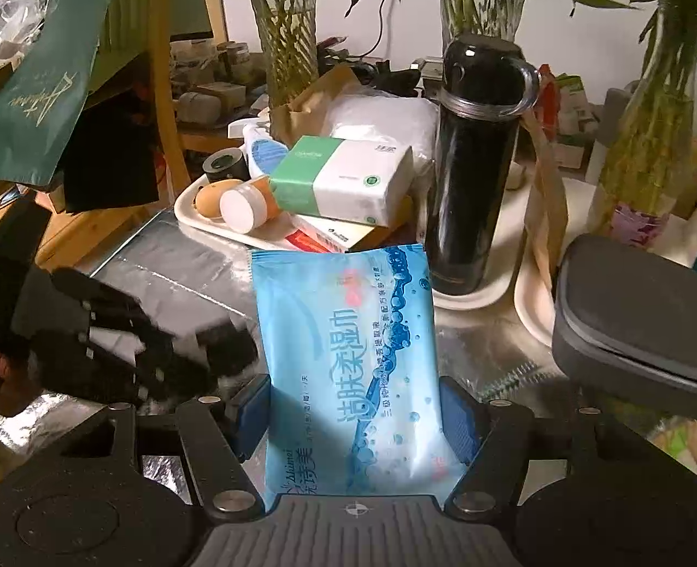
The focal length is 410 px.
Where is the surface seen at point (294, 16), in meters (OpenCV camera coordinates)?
(-0.070, -0.341, 0.444)

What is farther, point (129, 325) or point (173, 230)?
point (173, 230)

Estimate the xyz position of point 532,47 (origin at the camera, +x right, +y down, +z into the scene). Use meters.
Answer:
(0.391, -0.505, 0.710)

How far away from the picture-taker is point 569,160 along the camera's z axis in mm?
643

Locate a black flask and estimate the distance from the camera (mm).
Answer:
[471, 168], 300 mm

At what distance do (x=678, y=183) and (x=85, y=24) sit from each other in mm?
965

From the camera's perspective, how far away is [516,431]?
0.08 m

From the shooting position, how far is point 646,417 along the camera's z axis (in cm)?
28.2

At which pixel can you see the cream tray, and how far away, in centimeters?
(198, 218), 49.9 centimeters

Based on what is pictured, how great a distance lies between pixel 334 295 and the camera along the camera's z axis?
0.15 m

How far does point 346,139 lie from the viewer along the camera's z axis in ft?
1.44

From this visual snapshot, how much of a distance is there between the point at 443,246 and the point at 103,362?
0.974 ft

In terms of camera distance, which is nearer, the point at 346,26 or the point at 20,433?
the point at 20,433

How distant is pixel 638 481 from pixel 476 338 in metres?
0.32

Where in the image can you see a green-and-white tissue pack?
(343, 179)

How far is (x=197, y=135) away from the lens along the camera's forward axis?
873 millimetres

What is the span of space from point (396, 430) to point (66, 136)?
66.1cm

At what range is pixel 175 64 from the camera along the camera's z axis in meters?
1.04

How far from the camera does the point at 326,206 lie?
413 mm

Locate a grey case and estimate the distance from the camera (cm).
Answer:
(651, 327), 25.6 cm

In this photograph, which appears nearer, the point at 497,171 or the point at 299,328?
the point at 299,328
